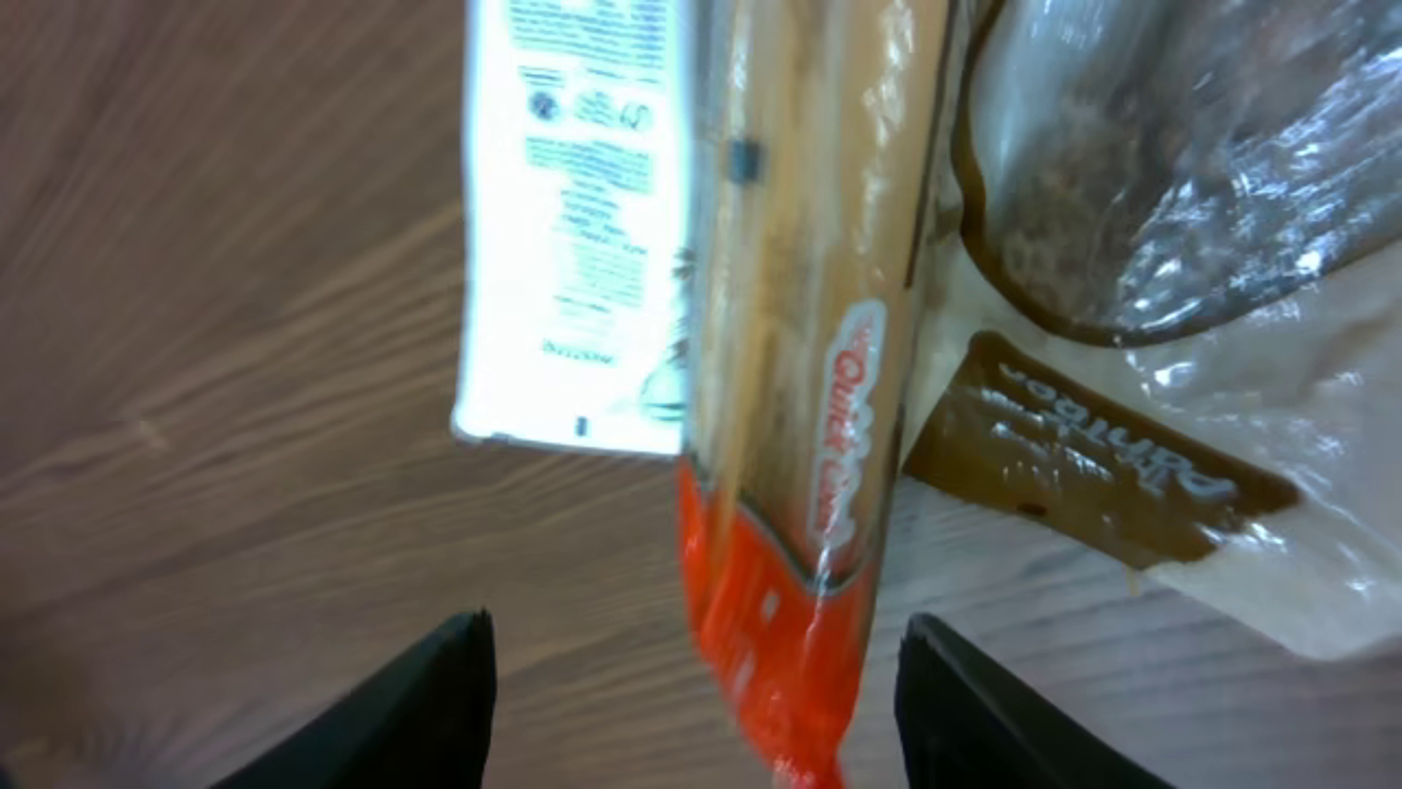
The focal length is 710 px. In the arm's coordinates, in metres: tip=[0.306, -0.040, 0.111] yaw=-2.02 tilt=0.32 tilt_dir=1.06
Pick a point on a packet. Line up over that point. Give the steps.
Packet: pixel (824, 128)
Going straight down, the gripper lands at: (787, 452)
Offset right in the image ≈ 0.002 m
Offset up in the image ≈ 0.063 m
Image right, in the arm's axes = (cos(yaw), sin(yaw)) = (cos(-2.02), sin(-2.02)) = (-0.434, -0.901)
Image up, in the arm's axes = (-sin(yaw), cos(yaw)) = (0.901, -0.434)
Move = offset right * image right + offset up * image up = 0.002 * (-0.434, -0.901) + 0.063 * (0.901, -0.434) = (0.056, -0.029) m
Goal = tip + move = (0.306, -0.040) + (0.056, -0.029) = (0.362, -0.069) m
Distance to move = sqrt(0.056^2 + (-0.029)^2) = 0.063 m
Lined up before the move (within 0.02 m)? 0.063 >= 0.02, so no
